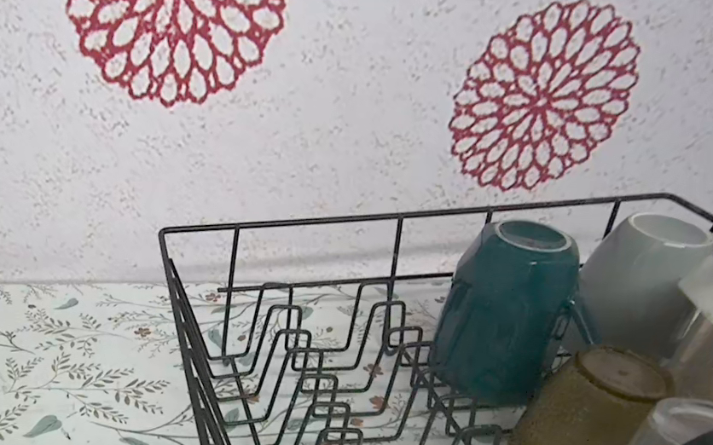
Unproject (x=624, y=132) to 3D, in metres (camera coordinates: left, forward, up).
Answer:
(-0.239, 0.698, 0.072)

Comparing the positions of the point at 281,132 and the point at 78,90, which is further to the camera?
the point at 281,132

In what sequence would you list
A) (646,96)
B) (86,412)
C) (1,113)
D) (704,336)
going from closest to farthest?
(86,412) → (704,336) → (1,113) → (646,96)

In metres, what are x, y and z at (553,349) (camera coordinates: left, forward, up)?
(-0.130, 0.466, -0.088)

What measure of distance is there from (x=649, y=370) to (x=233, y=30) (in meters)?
0.390

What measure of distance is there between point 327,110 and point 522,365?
278 mm

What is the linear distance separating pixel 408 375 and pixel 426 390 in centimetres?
2.1

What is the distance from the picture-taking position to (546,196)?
0.705 m

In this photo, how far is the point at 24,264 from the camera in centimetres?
55.0

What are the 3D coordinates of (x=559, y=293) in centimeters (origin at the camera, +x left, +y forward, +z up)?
(-12.6, 44.6, -4.8)

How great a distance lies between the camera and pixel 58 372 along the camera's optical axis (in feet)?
1.402

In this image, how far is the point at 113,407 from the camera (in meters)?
0.411

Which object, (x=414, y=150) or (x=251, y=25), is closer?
(x=251, y=25)

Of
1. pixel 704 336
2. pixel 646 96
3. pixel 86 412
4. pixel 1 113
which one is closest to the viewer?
pixel 86 412

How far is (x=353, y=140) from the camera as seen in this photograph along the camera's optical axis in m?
0.615

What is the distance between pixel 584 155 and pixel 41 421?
0.579 meters

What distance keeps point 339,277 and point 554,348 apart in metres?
0.241

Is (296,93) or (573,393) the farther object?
(296,93)

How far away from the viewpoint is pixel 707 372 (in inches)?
17.59

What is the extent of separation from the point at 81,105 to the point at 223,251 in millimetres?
201

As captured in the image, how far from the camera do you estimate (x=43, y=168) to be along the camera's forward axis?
1.707ft

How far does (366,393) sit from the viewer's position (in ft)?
1.595

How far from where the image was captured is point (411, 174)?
651 mm
